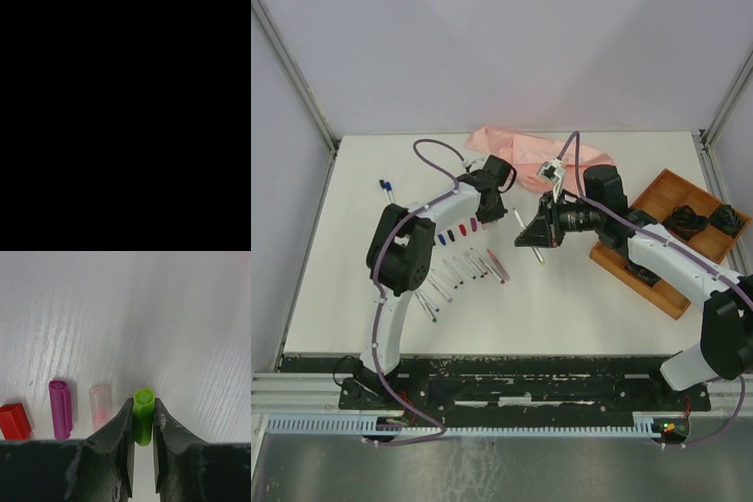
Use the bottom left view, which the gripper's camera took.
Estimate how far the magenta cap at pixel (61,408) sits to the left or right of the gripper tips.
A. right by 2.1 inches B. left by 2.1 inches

B

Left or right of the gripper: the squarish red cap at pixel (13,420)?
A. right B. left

B

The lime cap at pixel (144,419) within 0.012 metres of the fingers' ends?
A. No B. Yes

A

